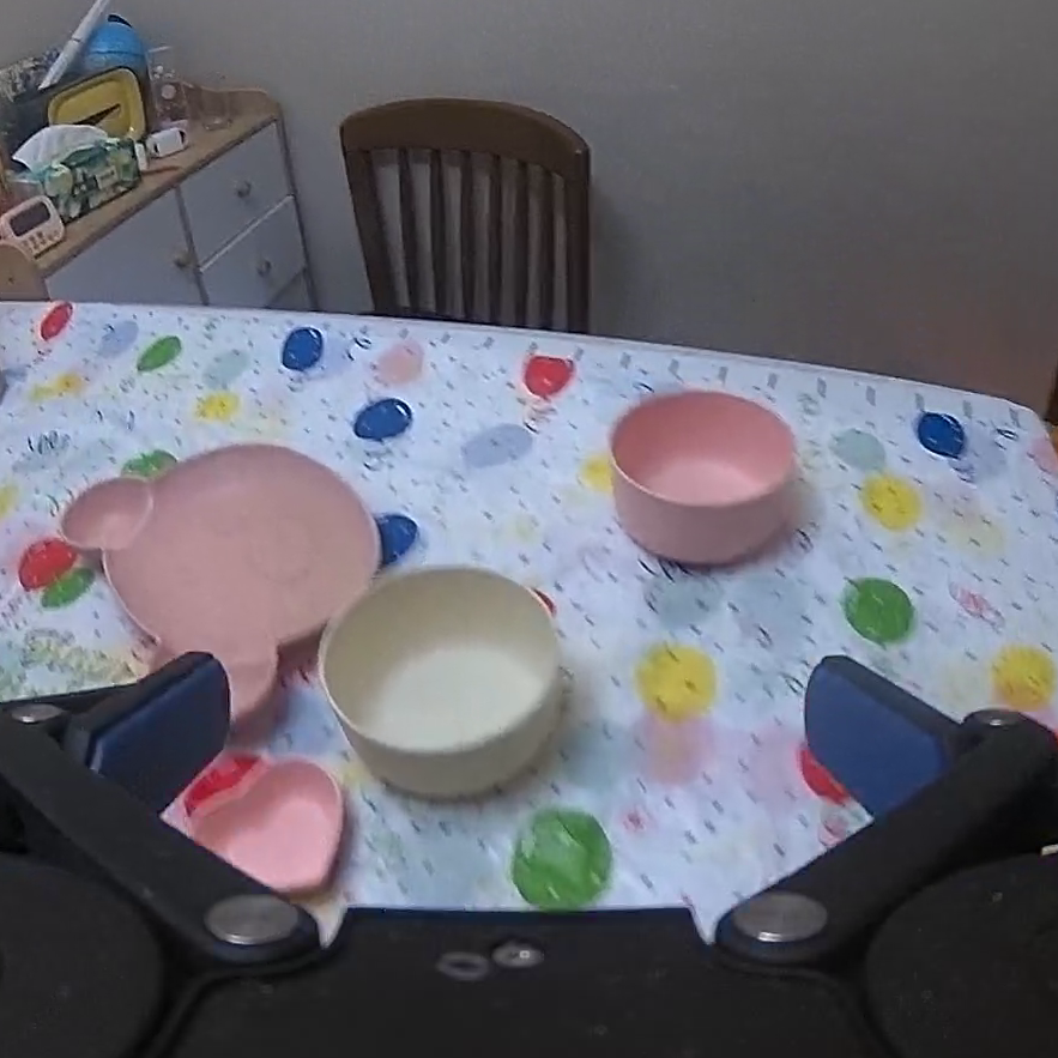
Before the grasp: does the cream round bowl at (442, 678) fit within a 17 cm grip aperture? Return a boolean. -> True
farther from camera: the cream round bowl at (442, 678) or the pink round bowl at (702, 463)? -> The pink round bowl
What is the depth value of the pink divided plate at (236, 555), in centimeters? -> 52.9 cm
